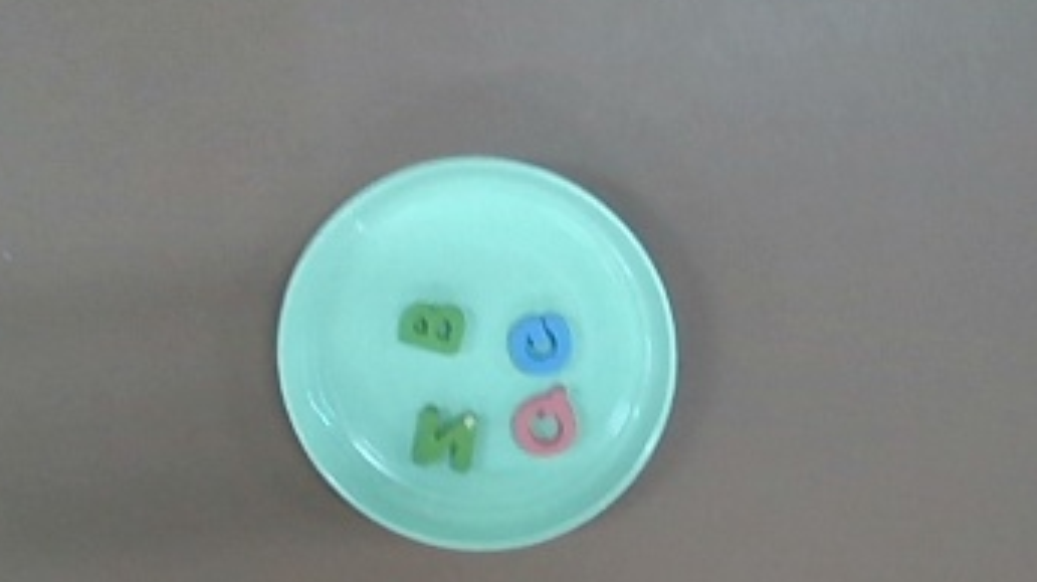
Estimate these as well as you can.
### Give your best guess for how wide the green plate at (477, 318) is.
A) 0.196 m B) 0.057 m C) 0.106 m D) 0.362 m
A

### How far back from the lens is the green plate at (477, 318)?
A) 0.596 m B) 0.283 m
A

